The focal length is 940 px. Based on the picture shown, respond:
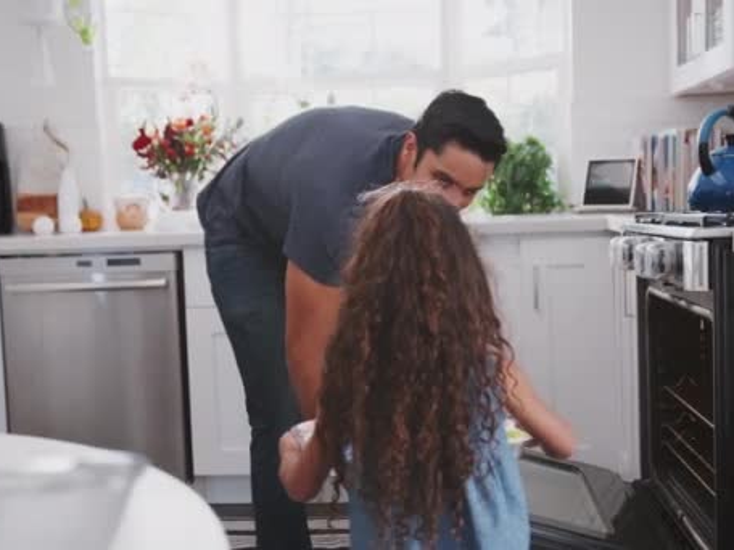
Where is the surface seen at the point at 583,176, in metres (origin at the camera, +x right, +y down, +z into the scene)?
(0.78, -0.35, 3.39)

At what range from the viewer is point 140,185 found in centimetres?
366

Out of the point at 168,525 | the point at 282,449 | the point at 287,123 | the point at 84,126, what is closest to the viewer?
the point at 168,525

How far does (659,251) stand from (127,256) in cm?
162

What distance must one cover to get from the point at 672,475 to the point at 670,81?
1.55m

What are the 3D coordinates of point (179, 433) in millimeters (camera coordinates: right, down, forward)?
(-589, 498, 2933)

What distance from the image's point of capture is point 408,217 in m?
1.13

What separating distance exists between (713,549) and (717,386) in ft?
1.11

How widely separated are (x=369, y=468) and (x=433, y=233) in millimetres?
289

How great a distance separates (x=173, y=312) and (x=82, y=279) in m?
0.31

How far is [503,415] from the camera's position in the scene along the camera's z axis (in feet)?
3.71

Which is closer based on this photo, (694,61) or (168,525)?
(168,525)

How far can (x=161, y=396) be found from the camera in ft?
9.60

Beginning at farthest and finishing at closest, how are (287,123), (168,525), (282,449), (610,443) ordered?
(610,443) > (287,123) > (282,449) > (168,525)

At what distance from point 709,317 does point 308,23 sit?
7.59ft

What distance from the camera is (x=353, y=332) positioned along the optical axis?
1.12 metres

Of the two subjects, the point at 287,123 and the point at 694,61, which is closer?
the point at 287,123

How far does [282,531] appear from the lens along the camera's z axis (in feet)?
6.14

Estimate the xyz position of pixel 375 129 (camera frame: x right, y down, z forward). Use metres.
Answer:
(0.01, -0.24, 1.54)

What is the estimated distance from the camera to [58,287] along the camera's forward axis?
2.90 metres

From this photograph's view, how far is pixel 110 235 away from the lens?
2.87 metres

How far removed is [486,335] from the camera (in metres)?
1.13

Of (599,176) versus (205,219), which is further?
(599,176)
